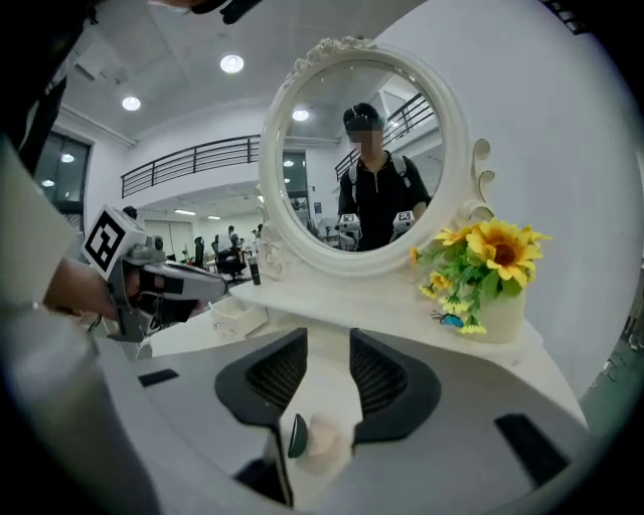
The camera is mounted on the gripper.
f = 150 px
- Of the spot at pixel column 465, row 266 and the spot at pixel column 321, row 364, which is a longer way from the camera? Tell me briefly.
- Looks like the spot at pixel column 321, row 364.
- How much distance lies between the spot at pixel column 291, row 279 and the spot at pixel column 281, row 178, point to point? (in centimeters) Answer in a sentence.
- I get 32.3 centimeters.
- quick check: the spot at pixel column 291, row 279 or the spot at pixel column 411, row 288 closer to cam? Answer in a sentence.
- That's the spot at pixel column 411, row 288.
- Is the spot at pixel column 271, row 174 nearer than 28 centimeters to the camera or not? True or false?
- False
